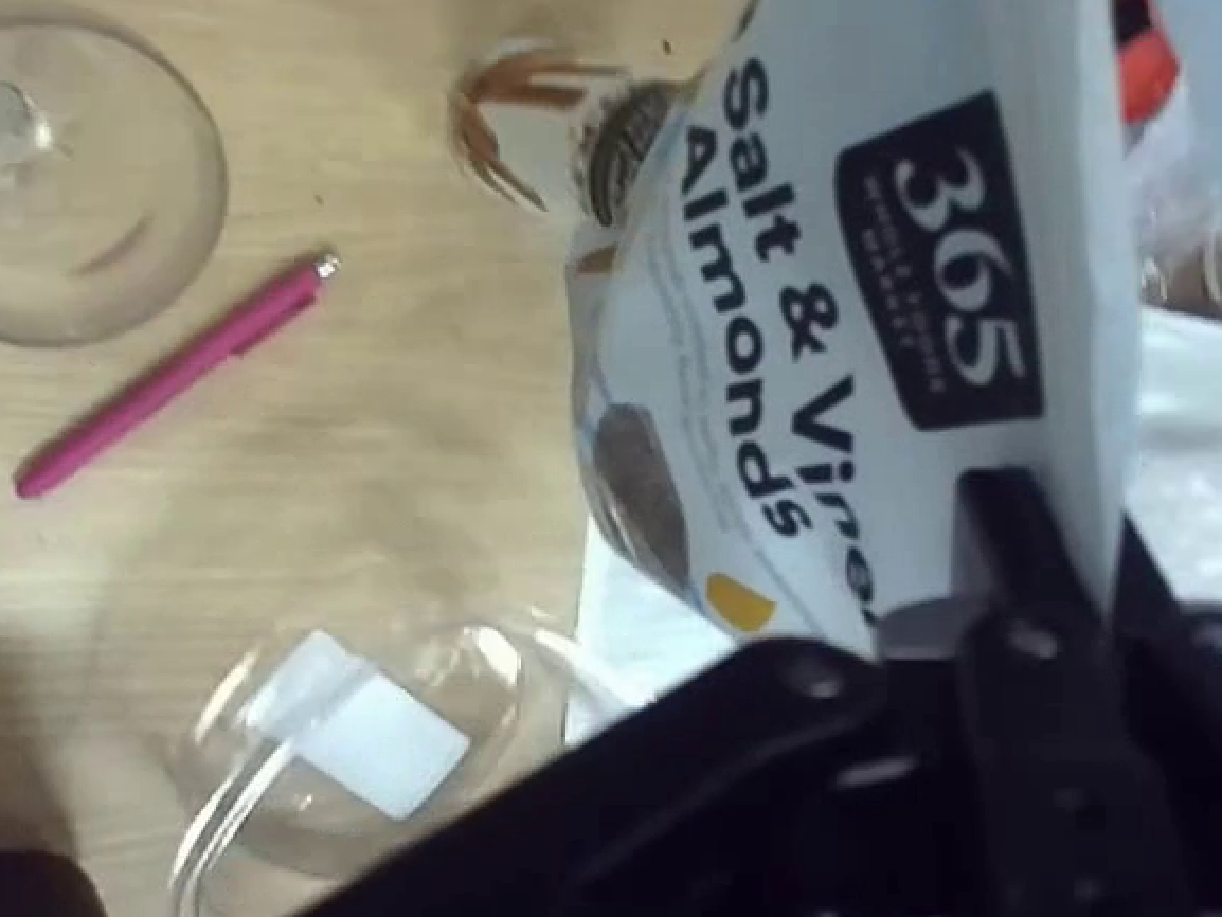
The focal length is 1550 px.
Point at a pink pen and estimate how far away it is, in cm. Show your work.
Pixel: (284, 299)
Edge pixels: (16, 488), (338, 261)
Size in pixels = sqrt((338 - 16)^2 + (488 - 261)^2) = 394 px
True size: about 14.0 cm
Depth = focal length * true size / size in pixels = 1550 * 14.0 / 394 = 55.1 cm
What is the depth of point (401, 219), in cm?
61.1
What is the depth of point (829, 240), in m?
0.176
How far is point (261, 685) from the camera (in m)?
0.633
